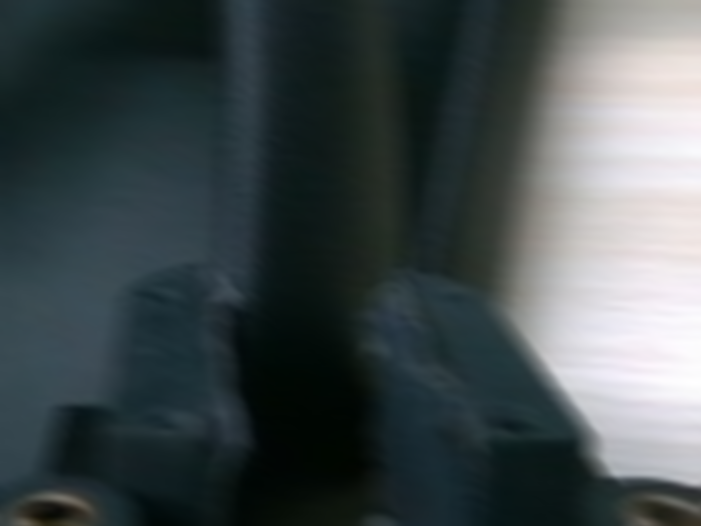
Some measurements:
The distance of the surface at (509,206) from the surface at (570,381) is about 2.5 centimetres.
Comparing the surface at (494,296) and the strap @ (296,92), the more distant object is the surface at (494,296).
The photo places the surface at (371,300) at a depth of 9.5 centimetres.
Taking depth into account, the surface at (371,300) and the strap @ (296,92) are 2.0 centimetres apart.
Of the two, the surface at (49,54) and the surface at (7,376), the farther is the surface at (49,54).
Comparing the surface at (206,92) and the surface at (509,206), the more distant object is the surface at (206,92).
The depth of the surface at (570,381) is 14.3 centimetres.
